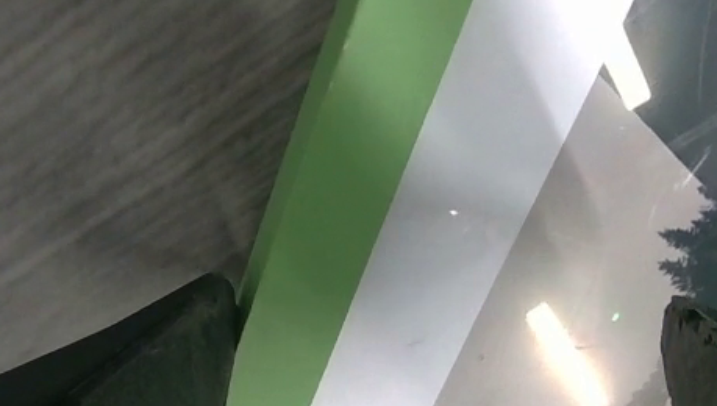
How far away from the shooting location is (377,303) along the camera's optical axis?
171mm

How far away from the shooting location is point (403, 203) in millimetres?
161

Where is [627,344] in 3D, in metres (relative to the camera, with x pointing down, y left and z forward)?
(0.043, -0.082, 0.195)

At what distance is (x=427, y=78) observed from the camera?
141 millimetres

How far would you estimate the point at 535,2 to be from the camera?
5.77 inches

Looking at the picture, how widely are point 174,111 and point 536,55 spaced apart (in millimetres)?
79

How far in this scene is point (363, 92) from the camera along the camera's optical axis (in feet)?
0.450

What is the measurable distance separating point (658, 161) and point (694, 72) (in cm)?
2.5

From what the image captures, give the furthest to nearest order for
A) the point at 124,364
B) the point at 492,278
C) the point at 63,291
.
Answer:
the point at 492,278, the point at 63,291, the point at 124,364

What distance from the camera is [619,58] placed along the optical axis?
15.6cm

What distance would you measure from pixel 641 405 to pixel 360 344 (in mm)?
100

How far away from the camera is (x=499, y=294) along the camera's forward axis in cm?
17.8

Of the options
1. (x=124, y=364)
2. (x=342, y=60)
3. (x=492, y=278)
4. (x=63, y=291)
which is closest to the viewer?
(x=124, y=364)

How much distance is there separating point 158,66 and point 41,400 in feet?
0.233

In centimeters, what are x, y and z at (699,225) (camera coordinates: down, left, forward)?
(0.6, -9.8, 18.2)

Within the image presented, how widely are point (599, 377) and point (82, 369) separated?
0.152 metres

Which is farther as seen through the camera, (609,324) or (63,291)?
(609,324)

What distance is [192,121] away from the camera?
0.472ft

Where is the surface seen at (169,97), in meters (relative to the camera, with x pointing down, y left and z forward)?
(-0.021, 0.036, 0.141)

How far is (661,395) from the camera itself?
0.678 ft

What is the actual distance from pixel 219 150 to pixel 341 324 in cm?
4.8

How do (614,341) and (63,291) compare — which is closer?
(63,291)

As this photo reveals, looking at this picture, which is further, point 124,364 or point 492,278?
point 492,278
